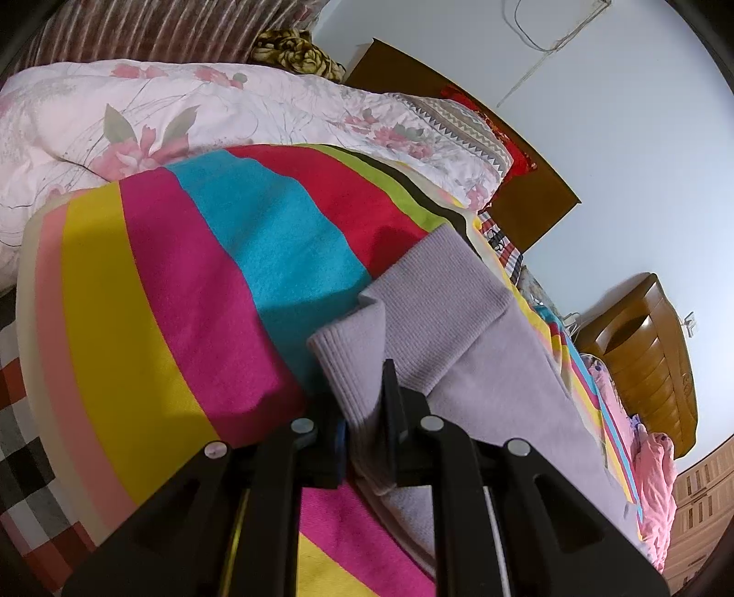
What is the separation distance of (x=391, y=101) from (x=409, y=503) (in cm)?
123.9

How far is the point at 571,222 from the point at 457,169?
790 mm

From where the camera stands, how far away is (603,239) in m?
1.06

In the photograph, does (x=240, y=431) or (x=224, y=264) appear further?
(x=224, y=264)

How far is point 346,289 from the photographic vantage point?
0.13 m

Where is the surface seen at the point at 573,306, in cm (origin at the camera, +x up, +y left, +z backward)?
(-1.6, -115.5, -127.7)

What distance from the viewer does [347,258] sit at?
14.2cm

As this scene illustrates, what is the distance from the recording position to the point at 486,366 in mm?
130

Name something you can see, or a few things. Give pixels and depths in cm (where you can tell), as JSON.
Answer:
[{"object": "pants", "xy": [413, 312], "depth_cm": 12.8}, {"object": "wooden dresser", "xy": [699, 514]}, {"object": "wooden headboard", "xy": [519, 184], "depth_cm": 116.6}, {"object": "pink floral duvet", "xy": [184, 110], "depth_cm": 23.7}]

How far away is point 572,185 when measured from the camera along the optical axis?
104.6cm

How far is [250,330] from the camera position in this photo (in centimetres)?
10.1

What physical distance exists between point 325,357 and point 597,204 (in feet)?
5.18

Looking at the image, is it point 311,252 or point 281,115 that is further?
point 281,115

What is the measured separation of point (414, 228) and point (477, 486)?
0.16 meters

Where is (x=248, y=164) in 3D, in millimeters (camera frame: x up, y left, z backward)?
(95, 81, -167)

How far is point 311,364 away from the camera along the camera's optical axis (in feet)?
0.35

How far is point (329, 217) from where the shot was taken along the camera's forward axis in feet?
0.50

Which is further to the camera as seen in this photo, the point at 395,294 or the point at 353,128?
the point at 353,128
